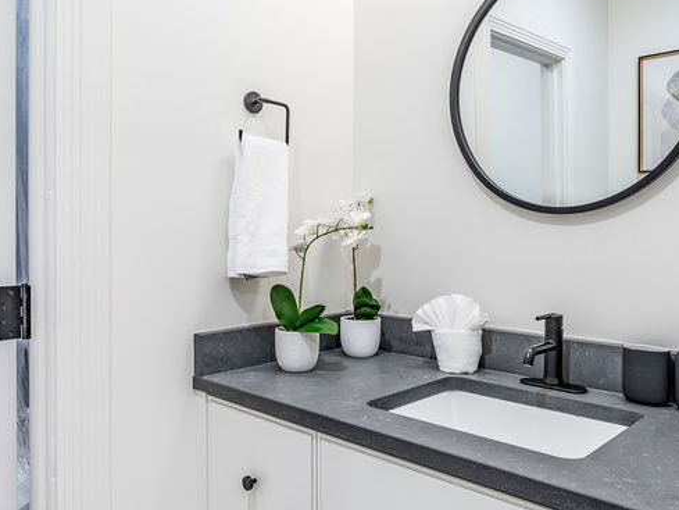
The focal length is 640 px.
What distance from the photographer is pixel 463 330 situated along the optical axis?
153 cm

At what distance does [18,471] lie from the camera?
145cm

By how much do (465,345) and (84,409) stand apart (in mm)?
847

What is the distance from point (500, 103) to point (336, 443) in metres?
0.90

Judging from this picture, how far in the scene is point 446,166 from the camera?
1680 millimetres

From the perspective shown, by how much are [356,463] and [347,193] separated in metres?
0.92

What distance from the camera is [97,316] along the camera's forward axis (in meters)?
1.39

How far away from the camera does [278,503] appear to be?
52.7 inches

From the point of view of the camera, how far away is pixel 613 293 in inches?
53.5

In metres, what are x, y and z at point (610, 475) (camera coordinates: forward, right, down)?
(0.88, 0.39, 0.31)

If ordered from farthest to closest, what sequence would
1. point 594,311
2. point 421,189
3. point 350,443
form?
point 421,189
point 594,311
point 350,443

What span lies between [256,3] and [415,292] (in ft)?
2.86

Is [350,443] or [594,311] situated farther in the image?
[594,311]

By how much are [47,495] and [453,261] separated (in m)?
1.05

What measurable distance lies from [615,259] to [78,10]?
4.09 ft

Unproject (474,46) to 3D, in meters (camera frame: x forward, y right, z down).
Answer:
(1.58, 0.35, -0.53)

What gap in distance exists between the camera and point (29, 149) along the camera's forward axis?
1.38m

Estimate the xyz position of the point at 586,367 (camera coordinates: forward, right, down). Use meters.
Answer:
(1.38, 0.55, 0.25)

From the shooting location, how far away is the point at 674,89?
124 cm

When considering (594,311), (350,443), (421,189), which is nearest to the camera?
(350,443)

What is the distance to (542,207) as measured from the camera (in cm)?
146

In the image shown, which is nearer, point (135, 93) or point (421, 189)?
point (135, 93)

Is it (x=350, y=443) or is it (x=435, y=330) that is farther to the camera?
(x=435, y=330)
